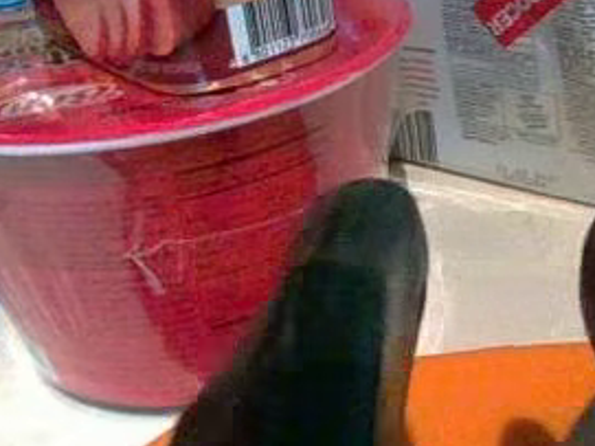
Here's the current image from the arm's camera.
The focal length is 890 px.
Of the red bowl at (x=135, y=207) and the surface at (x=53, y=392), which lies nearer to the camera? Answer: The red bowl at (x=135, y=207)
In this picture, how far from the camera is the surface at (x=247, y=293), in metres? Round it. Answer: Approximately 0.21 metres
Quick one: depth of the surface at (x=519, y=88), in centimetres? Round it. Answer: Approximately 26 centimetres
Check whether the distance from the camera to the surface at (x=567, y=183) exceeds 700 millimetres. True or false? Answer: False
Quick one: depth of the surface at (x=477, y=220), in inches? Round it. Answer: Approximately 11 inches
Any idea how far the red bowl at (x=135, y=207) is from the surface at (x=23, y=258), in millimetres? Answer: Approximately 32 millimetres
